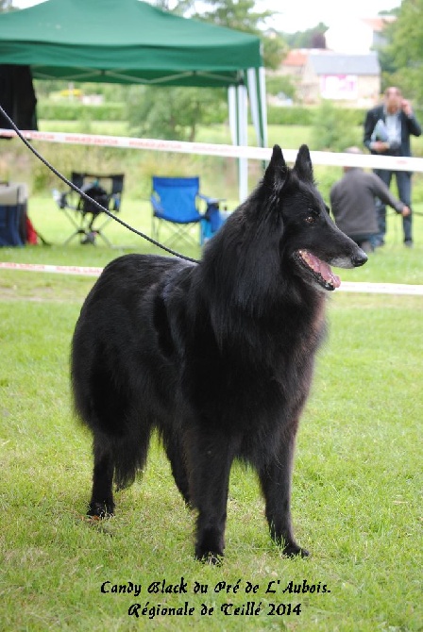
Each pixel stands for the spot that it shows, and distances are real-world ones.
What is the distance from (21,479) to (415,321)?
15.9 ft

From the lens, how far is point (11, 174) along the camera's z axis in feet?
55.1

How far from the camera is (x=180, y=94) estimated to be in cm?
2441

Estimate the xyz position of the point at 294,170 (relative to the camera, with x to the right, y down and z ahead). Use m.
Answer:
(0.31, -0.54, 2.91)

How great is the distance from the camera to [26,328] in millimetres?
6668

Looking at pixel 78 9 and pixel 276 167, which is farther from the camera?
pixel 78 9

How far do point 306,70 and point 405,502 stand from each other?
70.7 m

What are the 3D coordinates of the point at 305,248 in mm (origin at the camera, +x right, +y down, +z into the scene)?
(340, -244, 2822)

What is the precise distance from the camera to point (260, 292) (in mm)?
2812

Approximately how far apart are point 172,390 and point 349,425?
1.85 meters

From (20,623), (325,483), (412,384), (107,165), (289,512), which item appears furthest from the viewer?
(107,165)

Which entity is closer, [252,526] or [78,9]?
[252,526]

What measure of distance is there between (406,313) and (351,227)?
2714 millimetres

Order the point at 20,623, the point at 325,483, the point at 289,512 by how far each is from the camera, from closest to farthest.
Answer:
the point at 20,623 < the point at 289,512 < the point at 325,483

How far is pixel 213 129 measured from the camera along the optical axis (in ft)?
89.9

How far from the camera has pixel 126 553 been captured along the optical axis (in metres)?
3.10

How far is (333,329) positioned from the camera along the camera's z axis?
7.14 metres

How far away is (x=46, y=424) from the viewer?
448 cm

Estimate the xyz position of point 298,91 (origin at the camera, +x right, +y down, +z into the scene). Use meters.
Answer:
(4.08, -10.51, 36.41)

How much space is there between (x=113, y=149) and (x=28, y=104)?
771 centimetres

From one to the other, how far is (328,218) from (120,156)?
56.4 ft

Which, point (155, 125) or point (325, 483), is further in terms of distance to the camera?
point (155, 125)

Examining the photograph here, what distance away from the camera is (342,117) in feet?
90.9
